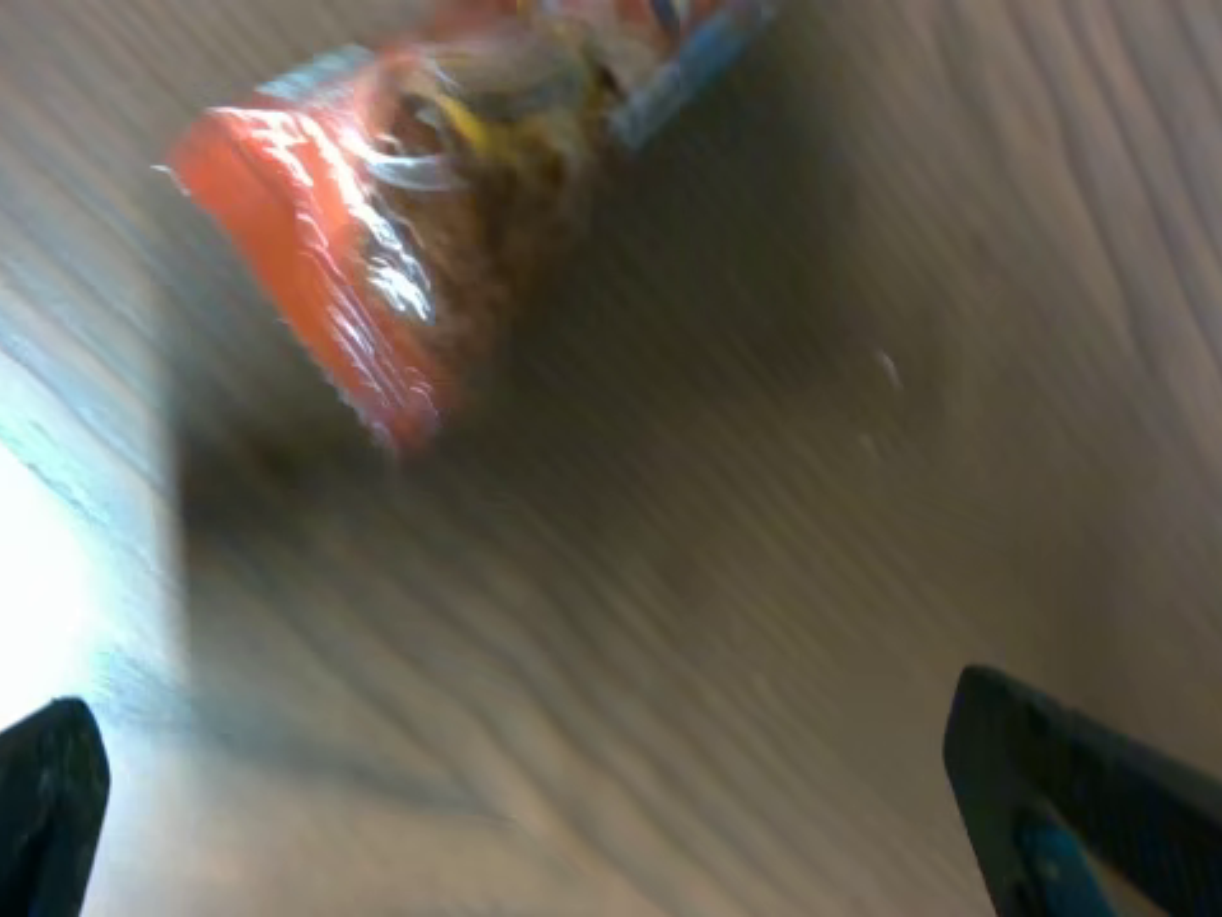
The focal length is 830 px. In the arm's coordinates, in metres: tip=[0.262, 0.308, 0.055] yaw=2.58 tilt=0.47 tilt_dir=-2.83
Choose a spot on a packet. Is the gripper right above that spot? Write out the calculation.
Packet: pixel (441, 177)
Where the gripper would land: (403, 614)
Offset right in the image: about -0.001 m
Offset up in the image: about 0.073 m
Image right, in the arm's axes = (cos(yaw), sin(yaw)) = (cos(2.58), sin(2.58)) = (-0.846, 0.533)
Image up, in the arm's axes = (-sin(yaw), cos(yaw)) = (-0.533, -0.846)
Move = offset right * image right + offset up * image up = -0.001 * (-0.846, 0.533) + 0.073 * (-0.533, -0.846) = (-0.038, -0.062) m
New position = tip + move = (0.262, 0.308) + (-0.038, -0.062) = (0.224, 0.246) m
Distance to move = sqrt((-0.038)^2 + (-0.062)^2) = 0.073 m
Lined up (within 0.02 m)? 0.073 >= 0.02, so no
